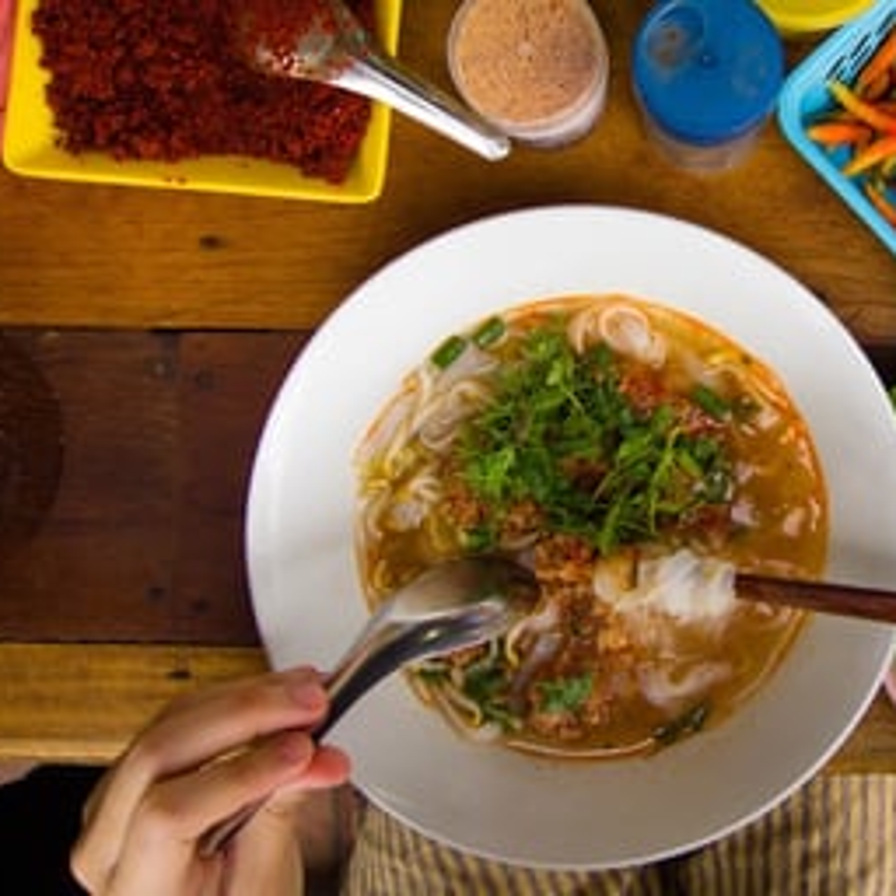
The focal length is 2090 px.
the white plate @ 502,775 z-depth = 71.3 centimeters
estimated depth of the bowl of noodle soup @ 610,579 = 72.1 centimeters
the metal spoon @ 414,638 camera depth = 66.8 centimeters
